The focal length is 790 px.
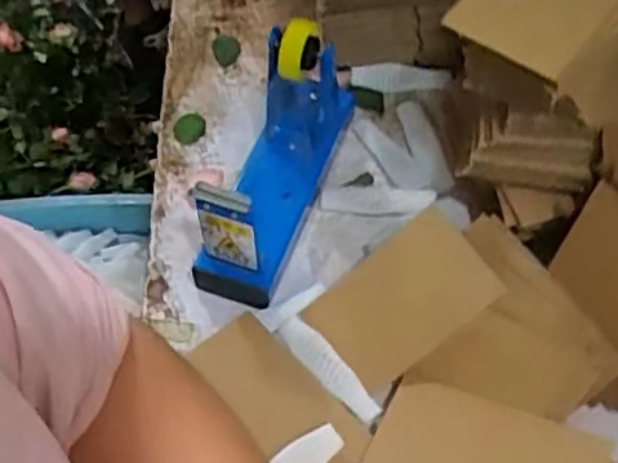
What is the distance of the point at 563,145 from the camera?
0.55 m

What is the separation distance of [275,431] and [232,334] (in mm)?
76

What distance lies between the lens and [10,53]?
7.927 ft

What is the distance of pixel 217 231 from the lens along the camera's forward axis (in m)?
0.56

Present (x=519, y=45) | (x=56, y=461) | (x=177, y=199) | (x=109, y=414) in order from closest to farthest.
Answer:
1. (x=56, y=461)
2. (x=109, y=414)
3. (x=519, y=45)
4. (x=177, y=199)

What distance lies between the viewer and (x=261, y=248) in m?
0.61

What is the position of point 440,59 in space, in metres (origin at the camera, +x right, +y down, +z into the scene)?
(0.121, -0.157, 0.741)

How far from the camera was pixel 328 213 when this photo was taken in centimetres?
66.9

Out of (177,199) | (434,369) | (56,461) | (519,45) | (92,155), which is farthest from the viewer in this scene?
(92,155)

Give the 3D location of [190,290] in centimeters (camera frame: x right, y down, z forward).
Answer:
(-9.8, 4.9, 64.3)

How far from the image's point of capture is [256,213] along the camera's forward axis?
0.63m

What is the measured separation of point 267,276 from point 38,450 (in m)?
0.36

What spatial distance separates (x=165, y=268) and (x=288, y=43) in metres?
0.20

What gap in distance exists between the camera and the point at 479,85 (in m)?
0.53

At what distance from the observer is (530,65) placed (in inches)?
19.04

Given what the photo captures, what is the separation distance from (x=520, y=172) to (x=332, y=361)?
19.0 cm

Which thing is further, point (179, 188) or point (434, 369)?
point (179, 188)

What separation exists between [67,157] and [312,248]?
1262mm

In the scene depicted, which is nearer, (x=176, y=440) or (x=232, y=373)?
(x=176, y=440)

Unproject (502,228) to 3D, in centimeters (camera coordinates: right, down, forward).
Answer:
(14.0, -0.1, 58.1)

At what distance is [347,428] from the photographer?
0.54 metres

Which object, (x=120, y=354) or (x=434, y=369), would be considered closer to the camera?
(x=120, y=354)
